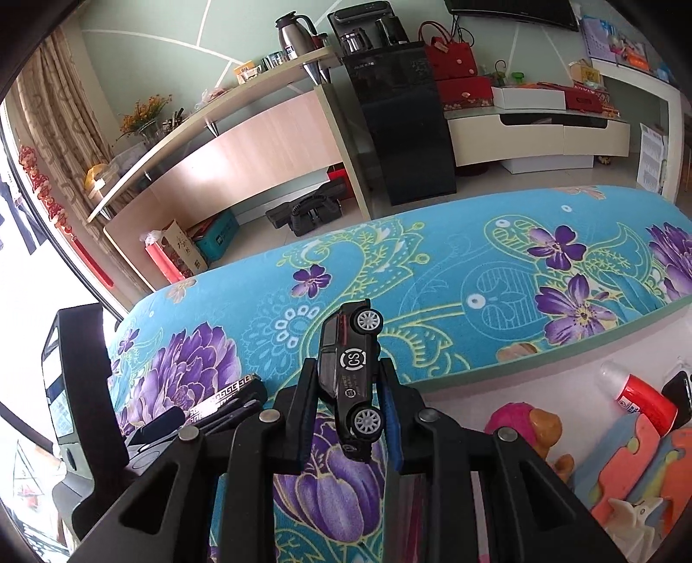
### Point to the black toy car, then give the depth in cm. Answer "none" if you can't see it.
x=352, y=380, 9.8cm

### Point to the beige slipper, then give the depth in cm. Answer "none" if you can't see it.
none

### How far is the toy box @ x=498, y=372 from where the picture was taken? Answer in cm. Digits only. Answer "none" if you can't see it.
12.9

